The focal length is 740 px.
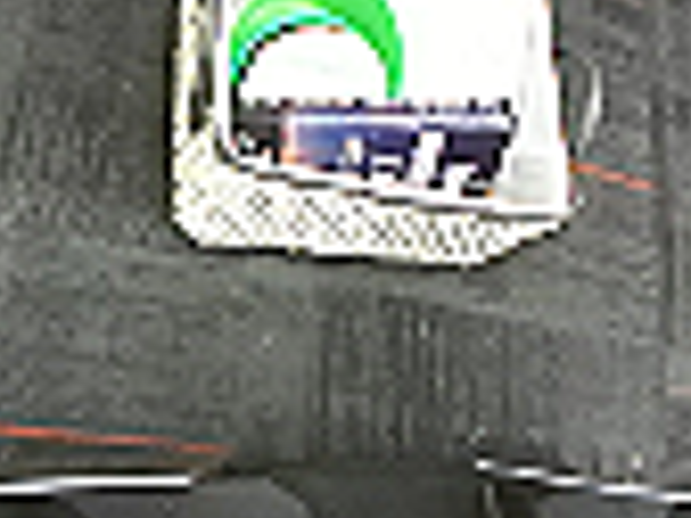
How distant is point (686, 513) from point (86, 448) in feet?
1.773

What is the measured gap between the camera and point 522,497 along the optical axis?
582 millimetres

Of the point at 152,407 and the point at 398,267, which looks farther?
the point at 398,267

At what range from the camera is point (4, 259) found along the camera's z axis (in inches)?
27.06

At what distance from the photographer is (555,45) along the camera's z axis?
3.663 ft

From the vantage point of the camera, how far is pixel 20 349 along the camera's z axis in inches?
26.50

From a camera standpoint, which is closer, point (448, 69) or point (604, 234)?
point (448, 69)

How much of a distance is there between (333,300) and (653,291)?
1.711 ft

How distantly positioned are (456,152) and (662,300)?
0.556m

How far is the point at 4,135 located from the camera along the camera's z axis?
718 mm

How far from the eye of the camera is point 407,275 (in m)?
0.888

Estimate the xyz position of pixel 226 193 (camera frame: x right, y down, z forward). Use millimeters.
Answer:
(-106, -58, 668)

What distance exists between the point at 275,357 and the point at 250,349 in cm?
2.9

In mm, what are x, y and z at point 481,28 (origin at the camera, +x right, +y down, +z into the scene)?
(151, -254, 836)

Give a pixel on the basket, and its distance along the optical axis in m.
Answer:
(341, 226), 0.762 m

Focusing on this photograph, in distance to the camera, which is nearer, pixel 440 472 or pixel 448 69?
pixel 440 472

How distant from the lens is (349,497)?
54.1 centimetres

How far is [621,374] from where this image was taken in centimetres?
100.2
